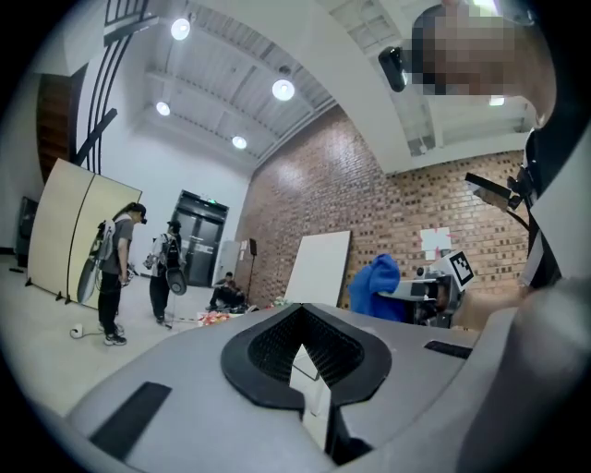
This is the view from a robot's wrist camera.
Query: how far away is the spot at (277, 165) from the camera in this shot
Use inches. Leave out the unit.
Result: 169
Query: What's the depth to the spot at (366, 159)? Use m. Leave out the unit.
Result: 1.93
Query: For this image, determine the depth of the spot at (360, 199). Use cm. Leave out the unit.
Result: 185
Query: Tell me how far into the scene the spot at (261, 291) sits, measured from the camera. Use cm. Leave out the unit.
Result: 294
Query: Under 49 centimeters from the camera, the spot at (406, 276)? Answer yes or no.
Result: no
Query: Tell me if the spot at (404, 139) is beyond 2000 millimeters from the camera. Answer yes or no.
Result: no
